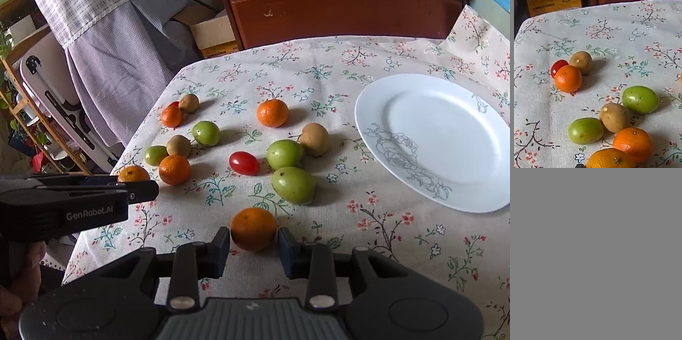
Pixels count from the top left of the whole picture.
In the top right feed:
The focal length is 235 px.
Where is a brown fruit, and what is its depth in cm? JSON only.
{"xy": [614, 116], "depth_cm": 20.4}
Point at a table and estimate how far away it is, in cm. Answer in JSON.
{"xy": [643, 34], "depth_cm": 33.6}
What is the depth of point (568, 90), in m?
0.25
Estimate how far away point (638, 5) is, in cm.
38.4
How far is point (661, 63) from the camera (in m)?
0.29
